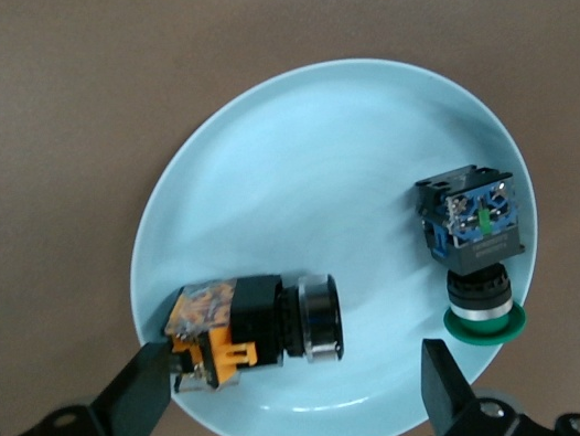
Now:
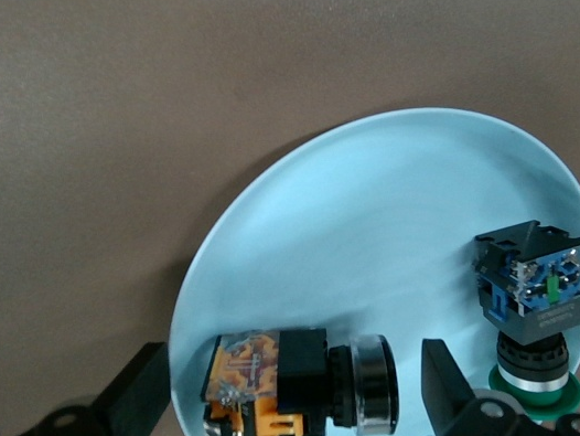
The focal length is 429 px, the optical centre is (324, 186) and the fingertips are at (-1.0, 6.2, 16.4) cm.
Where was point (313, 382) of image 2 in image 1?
[263, 315]
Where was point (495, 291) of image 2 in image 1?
[436, 230]
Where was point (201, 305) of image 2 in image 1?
[161, 256]
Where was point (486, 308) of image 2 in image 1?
[432, 248]
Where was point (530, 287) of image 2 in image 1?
[464, 221]
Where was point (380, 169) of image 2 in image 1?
[316, 124]
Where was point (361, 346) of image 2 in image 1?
[307, 283]
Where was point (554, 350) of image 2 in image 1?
[493, 280]
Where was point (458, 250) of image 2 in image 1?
[400, 196]
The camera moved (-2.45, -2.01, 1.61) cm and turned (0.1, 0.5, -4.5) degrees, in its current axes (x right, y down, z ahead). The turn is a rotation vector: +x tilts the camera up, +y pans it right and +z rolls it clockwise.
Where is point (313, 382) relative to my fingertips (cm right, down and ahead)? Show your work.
In image 1: (263, 315)
Lens distortion: small
Without the rotation = (263, 315) rotated by (-0.1, -0.5, 4.5) degrees = (249, 311)
Disparity in y = 311 - 382 = -71 px
Pixels from centre = 311 - 186 = 125 px
Depth = (focal length × move down - pixels from centre × move ahead) / disparity = (429 × (-2.01) - 125 × 1.61) / (-71) = (-862.29 - 201.25) / (-71) = -1063.54 / (-71) = 15.0 cm
Right of the camera = (x - centre x) × depth / focal length = (313 - 324) × 15.0 / 429 = -0.4 cm
Down from the camera = (y - centre y) × depth / focal length = (382 - 186) × 15.0 / 429 = 6.9 cm
From the fingertips = (right, down, depth) - fingertips = (-0.4, 6.9, 15.0) - (-1.0, 6.2, 16.4) = (0.6, 0.7, -1.4) cm
Would the fingertips close on that exact spot? yes
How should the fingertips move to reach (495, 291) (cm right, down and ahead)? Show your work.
In image 1: (436, 230)
Lens distortion: small
Without the rotation = (436, 230) rotated by (-0.1, -0.5, 4.5) degrees = (428, 239)
Disparity in x = 428 - 495 = -67 px
Pixels from centre = 428 - 324 = 104 px
Depth = (focal length × move right - pixels from centre × move ahead) / disparity = (429 × (-2.45) - 104 × 1.61) / (-67) = (-1051.05 - 167.44) / (-67) = -1218.49 / (-67) = 18.2 cm
Right of the camera = (x - centre x) × depth / focal length = (495 - 324) × 18.2 / 429 = 7.3 cm
Down from the camera = (y - centre y) × depth / focal length = (291 - 186) × 18.2 / 429 = 4.5 cm
From the fingertips = (right, down, depth) - fingertips = (7.3, 4.5, 18.2) - (-1.0, 6.2, 16.4) = (8.3, -1.7, 1.8) cm
Would the fingertips close on that exact spot? no
